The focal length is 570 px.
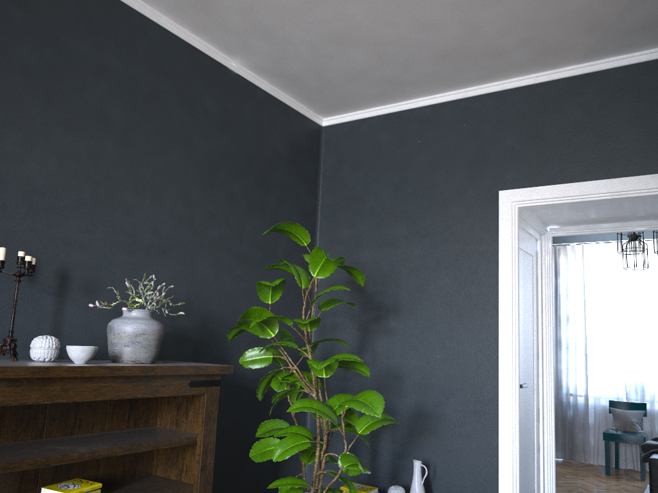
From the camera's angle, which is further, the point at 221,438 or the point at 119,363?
the point at 221,438

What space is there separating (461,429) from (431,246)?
115 cm

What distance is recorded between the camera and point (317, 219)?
14.0 ft

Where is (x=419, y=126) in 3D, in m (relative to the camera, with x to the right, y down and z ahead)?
(0.62, -0.89, 3.92)

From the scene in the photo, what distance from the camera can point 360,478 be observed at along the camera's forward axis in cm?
374

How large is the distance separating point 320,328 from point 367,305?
0.41m

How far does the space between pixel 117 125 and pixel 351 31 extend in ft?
4.43

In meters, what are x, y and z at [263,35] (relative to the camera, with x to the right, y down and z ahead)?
(-0.37, -1.24, 3.22)

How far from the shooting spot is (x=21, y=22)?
95.5 inches

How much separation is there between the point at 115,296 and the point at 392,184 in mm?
2028

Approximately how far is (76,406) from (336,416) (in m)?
1.15

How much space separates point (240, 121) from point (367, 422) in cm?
200

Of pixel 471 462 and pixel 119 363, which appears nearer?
pixel 119 363

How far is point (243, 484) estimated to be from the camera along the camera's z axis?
3.45m

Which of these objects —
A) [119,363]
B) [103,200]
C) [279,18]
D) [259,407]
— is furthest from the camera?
[259,407]

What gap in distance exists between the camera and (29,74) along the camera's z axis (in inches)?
96.1

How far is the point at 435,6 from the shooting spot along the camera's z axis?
2.87m

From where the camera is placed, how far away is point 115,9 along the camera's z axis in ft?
9.28

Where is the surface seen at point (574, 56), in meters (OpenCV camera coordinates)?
(1.41, -1.15, 3.28)

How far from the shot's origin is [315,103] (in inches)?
161

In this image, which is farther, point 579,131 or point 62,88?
point 579,131

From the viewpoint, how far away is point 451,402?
3491 millimetres

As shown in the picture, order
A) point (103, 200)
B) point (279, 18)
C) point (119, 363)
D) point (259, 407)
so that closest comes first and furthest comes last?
point (119, 363), point (103, 200), point (279, 18), point (259, 407)
